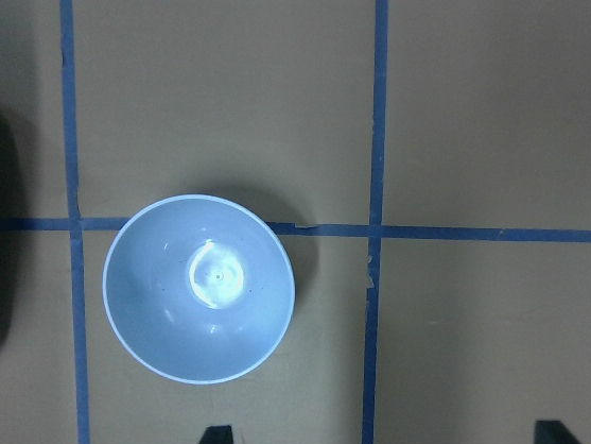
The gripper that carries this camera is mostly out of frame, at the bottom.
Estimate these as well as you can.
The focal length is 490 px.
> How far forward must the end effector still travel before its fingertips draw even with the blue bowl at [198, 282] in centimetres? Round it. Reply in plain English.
Moving straight along its axis, the tool tip reaches the level of the blue bowl at [198, 282] after 24 centimeters.
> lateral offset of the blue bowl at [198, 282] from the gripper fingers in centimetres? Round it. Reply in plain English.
Relative to the jaws, the side-to-side position of the blue bowl at [198, 282] is 13 centimeters to the left.
